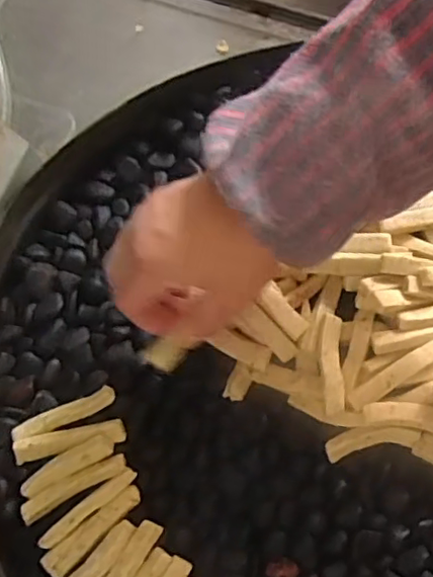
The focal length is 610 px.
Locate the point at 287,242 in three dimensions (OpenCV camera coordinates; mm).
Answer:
(39, -22, 325)

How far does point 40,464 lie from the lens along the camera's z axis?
0.444 m

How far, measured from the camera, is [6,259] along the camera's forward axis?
50.1 cm

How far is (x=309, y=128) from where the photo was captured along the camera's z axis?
311 mm

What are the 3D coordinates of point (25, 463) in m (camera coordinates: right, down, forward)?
(-0.132, 0.127, 0.447)

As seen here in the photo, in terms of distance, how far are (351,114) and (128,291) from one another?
16.1 cm

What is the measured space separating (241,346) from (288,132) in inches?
6.87

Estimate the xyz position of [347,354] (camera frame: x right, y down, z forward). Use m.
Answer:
(0.093, 0.047, 0.414)

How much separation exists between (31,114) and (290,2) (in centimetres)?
26.7

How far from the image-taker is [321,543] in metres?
0.386

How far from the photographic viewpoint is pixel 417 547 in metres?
0.370

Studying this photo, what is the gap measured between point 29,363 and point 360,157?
0.303 meters

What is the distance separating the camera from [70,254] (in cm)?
51.5

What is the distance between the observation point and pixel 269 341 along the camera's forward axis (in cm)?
43.8

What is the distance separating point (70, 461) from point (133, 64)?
1.278ft

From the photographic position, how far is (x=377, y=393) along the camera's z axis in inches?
15.82

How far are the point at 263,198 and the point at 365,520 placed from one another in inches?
8.90

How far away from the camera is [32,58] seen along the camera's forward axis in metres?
0.667
